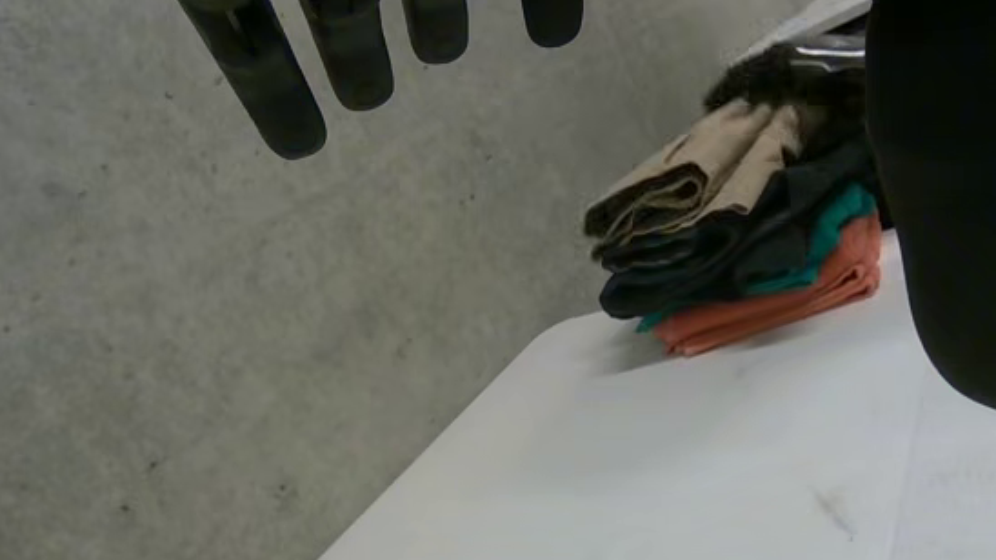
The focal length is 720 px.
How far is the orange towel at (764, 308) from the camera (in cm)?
63.8
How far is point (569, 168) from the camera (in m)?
1.146
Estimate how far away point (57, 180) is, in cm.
58.8
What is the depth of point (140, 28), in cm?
66.5
